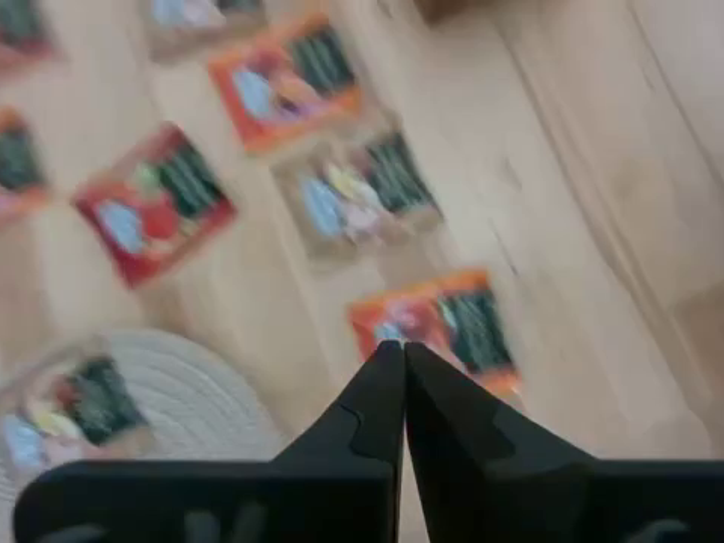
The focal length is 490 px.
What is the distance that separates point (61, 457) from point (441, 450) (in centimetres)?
25.6

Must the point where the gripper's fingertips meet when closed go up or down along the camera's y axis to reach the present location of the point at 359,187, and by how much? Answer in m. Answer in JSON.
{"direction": "up", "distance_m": 0.065}

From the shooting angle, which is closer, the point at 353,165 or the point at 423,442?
the point at 423,442

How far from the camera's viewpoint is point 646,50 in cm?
27.0

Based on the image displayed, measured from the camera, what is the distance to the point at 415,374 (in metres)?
0.09

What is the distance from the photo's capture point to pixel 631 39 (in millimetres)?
272

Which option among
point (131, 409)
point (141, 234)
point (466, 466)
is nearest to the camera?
point (466, 466)

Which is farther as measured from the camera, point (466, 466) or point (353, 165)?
point (353, 165)

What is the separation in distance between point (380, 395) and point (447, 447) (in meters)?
0.01

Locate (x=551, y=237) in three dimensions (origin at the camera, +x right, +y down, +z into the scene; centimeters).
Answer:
(10.0, -1.8, 26.0)

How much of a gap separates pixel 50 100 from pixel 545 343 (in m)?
0.32

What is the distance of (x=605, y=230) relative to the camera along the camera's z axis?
0.26 m

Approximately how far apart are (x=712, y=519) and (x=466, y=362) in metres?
0.22

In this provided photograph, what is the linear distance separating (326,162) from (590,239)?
0.483 feet

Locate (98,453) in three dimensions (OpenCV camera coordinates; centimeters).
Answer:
(-13.8, 9.5, 25.1)

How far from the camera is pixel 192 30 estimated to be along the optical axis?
0.953 feet

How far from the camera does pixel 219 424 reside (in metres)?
0.25

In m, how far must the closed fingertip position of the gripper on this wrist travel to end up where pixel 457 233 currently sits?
0.17

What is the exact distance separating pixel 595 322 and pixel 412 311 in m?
0.09

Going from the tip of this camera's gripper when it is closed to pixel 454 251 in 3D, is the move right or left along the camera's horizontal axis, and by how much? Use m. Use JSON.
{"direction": "right", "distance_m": 0.040}

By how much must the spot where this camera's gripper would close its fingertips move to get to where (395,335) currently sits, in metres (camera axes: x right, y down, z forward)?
(0.009, 0.014, 0.149)

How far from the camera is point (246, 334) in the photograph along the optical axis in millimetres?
264

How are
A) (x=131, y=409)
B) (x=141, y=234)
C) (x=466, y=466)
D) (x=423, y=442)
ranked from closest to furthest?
(x=466, y=466) → (x=423, y=442) → (x=131, y=409) → (x=141, y=234)

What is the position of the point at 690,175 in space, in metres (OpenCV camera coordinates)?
(0.173, -0.050, 0.259)

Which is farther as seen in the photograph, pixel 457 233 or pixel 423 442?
pixel 457 233

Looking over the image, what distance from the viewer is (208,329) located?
0.27 m

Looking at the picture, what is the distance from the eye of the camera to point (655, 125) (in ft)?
0.87
